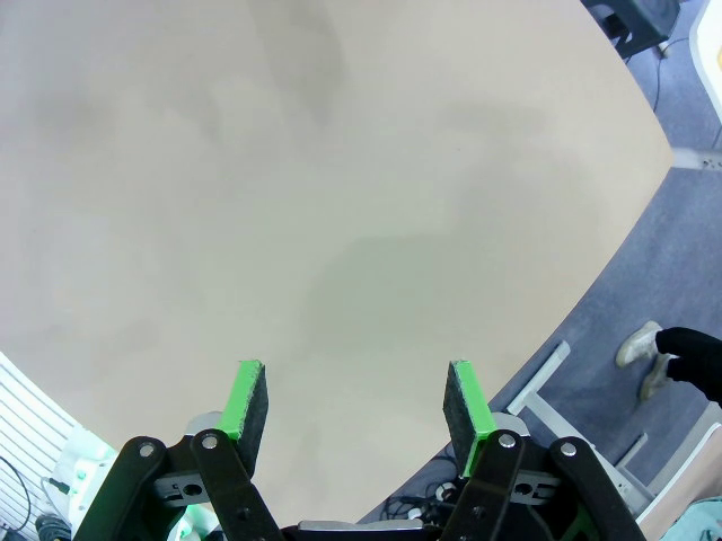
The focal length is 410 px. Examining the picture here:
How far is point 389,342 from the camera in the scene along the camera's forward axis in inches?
12.74

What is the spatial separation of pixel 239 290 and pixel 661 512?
1106 millimetres

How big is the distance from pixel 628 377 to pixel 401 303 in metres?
1.754

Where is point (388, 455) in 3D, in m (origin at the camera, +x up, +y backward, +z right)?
(-0.163, -0.352, 0.023)

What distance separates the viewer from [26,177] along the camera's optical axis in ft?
0.763

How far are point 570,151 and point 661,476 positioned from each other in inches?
103.25

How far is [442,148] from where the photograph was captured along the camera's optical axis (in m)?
0.294

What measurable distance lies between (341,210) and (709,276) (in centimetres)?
218.5

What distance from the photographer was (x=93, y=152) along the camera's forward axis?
0.797 feet

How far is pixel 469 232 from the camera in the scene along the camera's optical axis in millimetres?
315

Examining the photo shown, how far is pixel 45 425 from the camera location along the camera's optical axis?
39.8 centimetres

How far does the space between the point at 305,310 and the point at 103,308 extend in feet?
0.528

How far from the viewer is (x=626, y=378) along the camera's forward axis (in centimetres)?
154.5

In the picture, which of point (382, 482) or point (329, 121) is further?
point (382, 482)

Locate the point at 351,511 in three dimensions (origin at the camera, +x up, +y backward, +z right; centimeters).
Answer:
(-23.1, -36.2, -1.2)

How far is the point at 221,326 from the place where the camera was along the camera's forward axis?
29.3 cm

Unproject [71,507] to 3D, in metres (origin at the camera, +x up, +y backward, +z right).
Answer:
(-0.325, -0.405, -0.415)

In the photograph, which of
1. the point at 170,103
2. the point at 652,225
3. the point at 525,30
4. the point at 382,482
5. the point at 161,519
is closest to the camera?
the point at 161,519

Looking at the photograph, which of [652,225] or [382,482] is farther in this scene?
[652,225]

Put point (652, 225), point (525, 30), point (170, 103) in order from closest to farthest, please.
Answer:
point (170, 103), point (525, 30), point (652, 225)

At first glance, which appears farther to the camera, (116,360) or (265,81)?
(116,360)

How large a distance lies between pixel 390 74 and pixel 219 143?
13.3 centimetres

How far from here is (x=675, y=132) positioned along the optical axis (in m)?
1.324
